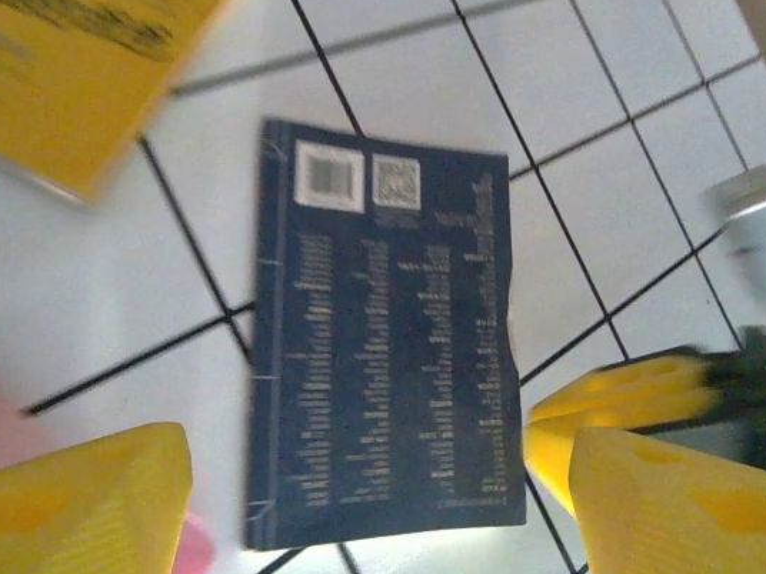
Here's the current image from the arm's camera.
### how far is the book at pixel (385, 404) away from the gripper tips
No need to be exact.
17 cm in a straight line.

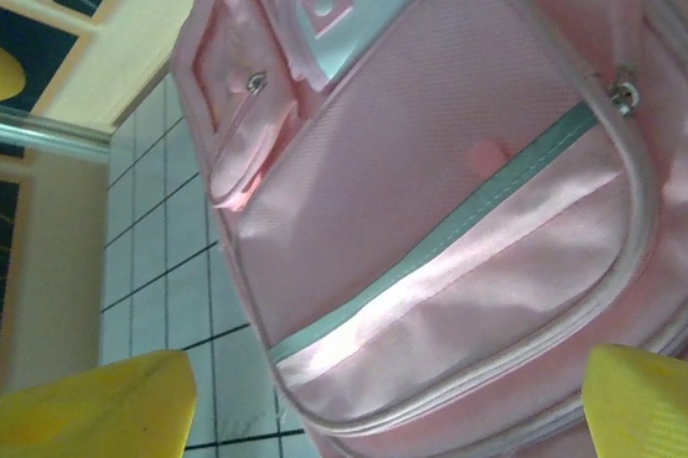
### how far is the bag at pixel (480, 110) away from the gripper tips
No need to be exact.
13 cm in a straight line.

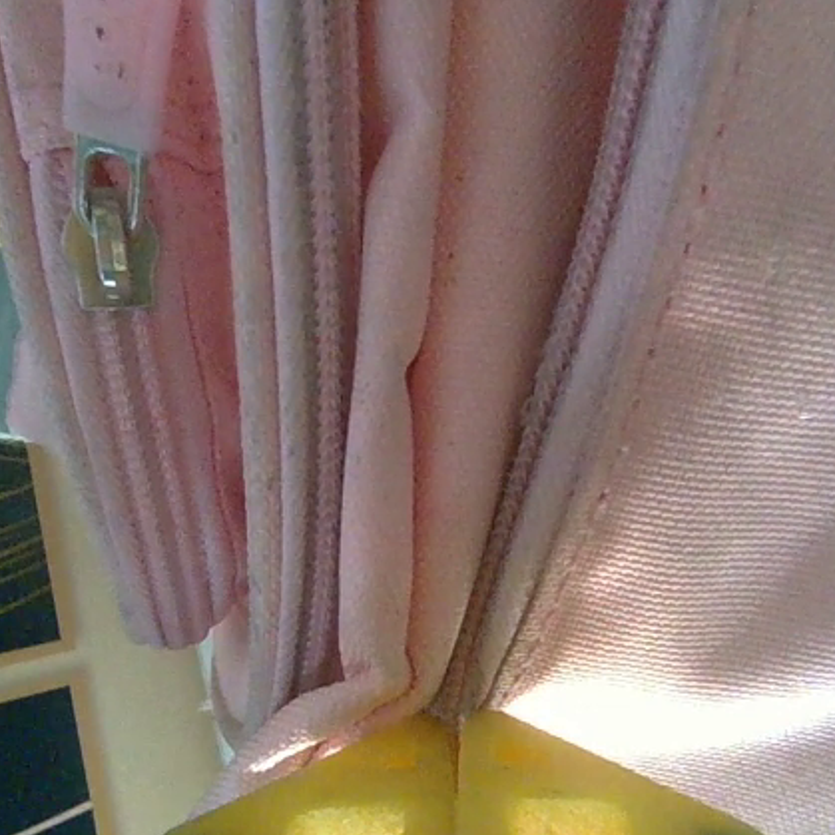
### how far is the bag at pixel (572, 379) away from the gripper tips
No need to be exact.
5 cm in a straight line.

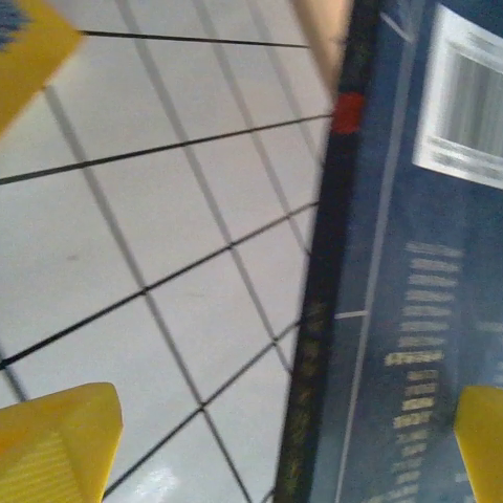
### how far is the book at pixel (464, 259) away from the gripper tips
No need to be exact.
5 cm in a straight line.

